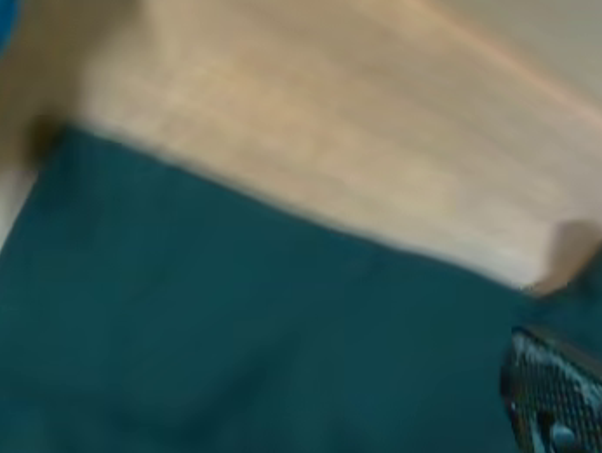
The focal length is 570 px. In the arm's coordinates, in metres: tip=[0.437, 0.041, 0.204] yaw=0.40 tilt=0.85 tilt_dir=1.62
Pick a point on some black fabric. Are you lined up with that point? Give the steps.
Black fabric: at (200, 330)
Spot straight below the gripper: (74, 345)
Offset right in the image ≈ 0.068 m
Offset up in the image ≈ 0.008 m
Image right, in the arm's axes = (cos(yaw), sin(yaw)) = (cos(0.40), sin(0.40)) = (0.921, 0.389)
Image up, in the arm's axes = (-sin(yaw), cos(yaw)) = (-0.389, 0.921)
Move = offset right × image right + offset up × image up = 0.068 × (0.921, 0.389) + 0.008 × (-0.389, 0.921) = (0.060, 0.034) m
Target = tip + move = (0.437, 0.041) + (0.060, 0.034) = (0.497, 0.075) m
Distance to move = √(0.060² + 0.034²) = 0.069 m
Lined up (within 0.02 m)? 0.069 ≥ 0.02, so no
